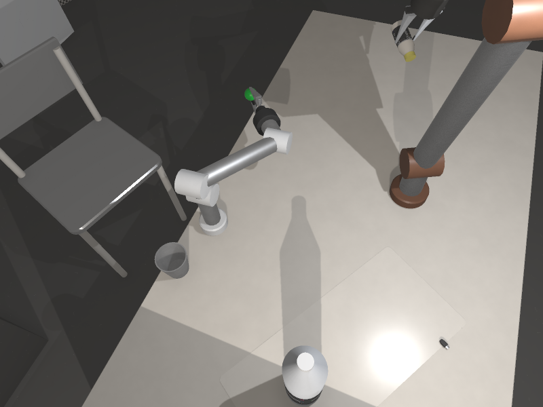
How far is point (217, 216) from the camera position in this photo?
1.14 m

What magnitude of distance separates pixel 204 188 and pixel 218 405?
1.712ft

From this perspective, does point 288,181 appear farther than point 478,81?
Yes

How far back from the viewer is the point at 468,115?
0.82m

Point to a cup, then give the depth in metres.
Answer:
[172, 260], 1.139 metres

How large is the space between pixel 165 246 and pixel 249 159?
0.34 metres

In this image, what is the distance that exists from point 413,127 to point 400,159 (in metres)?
0.30

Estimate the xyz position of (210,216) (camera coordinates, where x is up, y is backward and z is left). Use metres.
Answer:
(-0.038, -1.120, 0.172)

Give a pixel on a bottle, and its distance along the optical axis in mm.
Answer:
[304, 374], 703 mm

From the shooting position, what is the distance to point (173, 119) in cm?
233.0

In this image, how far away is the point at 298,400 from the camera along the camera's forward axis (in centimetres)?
84.0

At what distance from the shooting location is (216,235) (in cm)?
117.8

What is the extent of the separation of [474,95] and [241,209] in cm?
71.0

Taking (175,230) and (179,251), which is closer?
(179,251)

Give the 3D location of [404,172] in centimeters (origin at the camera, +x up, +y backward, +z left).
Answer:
(8.5, -109.1, -36.8)

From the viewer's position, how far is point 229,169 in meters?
1.00

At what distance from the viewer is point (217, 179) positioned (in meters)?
0.99

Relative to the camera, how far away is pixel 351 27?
1674 millimetres
